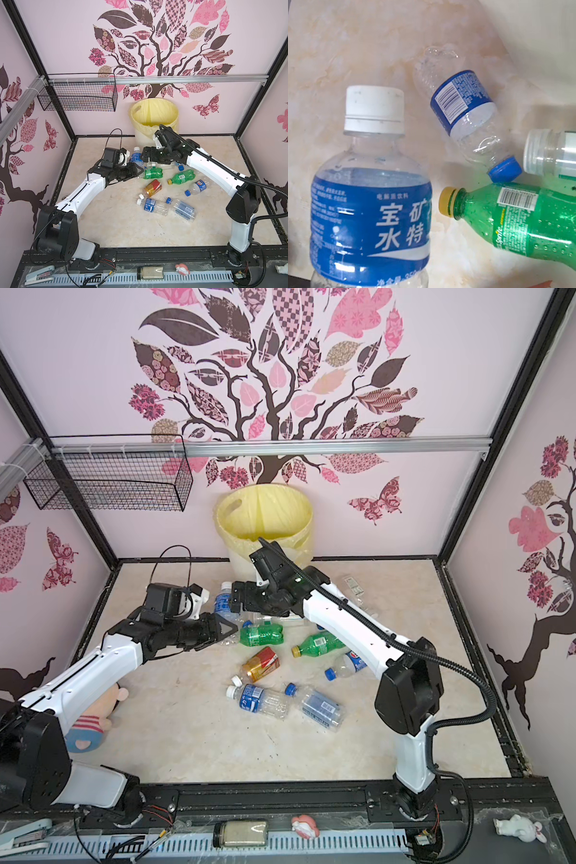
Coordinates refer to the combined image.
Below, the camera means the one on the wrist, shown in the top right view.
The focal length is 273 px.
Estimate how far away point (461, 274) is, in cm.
31.2
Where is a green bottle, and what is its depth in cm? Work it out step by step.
Pixel: (543, 225)
Edges: (527, 257), (542, 188)
Size in the image = sqrt((542 - 527)^2 + (257 - 188)^2) = 71 px
Real size: about 5.7 cm
Depth = focal length * real size / size in the image = 273 * 5.7 / 71 = 21.9 cm
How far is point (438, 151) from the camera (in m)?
0.341
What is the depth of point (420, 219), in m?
0.131
